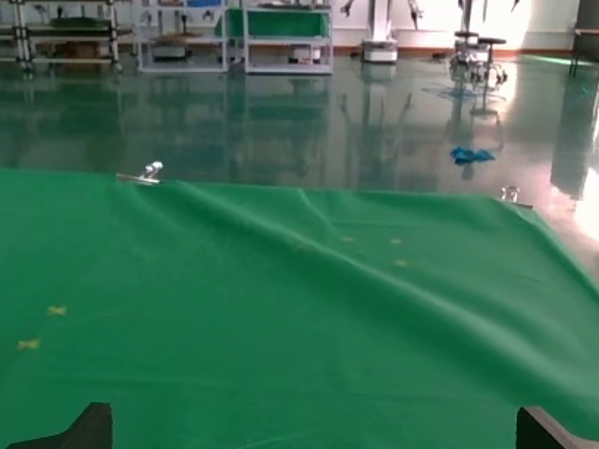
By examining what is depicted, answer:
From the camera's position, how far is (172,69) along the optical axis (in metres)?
4.973

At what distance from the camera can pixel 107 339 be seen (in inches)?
19.73

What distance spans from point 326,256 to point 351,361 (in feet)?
0.582

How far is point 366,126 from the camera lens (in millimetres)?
3748

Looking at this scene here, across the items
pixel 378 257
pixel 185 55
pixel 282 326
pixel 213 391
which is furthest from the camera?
pixel 185 55

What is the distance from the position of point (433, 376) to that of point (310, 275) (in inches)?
7.41

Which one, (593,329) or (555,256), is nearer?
(593,329)

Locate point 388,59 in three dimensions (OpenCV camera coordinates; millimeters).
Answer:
(851, -1583, 5422)

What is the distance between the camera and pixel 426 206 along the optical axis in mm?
814

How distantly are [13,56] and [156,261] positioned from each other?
17.646ft

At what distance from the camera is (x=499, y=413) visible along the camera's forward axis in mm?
438

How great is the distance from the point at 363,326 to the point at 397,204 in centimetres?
31.6

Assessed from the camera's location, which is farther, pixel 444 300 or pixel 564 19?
pixel 564 19

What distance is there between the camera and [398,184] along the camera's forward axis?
2.931 meters

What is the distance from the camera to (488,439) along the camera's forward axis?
413mm

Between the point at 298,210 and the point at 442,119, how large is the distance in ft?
11.016

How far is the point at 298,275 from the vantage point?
620 millimetres

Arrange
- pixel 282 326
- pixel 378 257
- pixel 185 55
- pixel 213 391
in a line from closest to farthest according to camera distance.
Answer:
pixel 213 391, pixel 282 326, pixel 378 257, pixel 185 55

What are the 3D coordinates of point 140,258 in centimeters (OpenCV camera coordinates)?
(-17.6, 3.8, 64.0)

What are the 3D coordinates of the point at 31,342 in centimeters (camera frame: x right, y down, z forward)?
(-22.7, 10.0, 49.2)

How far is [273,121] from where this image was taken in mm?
3798

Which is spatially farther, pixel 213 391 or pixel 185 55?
pixel 185 55

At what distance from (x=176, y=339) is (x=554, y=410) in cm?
30.8
